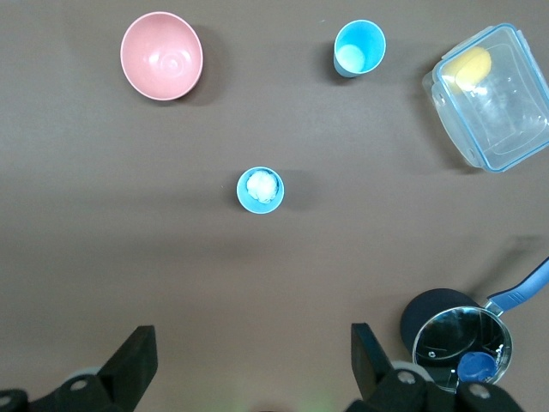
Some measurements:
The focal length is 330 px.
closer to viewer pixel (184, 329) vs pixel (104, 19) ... pixel (104, 19)
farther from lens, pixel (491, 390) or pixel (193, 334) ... pixel (193, 334)
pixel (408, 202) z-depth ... 612 mm
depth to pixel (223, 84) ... 587 mm
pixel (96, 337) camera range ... 682 mm
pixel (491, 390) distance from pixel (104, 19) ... 712 mm
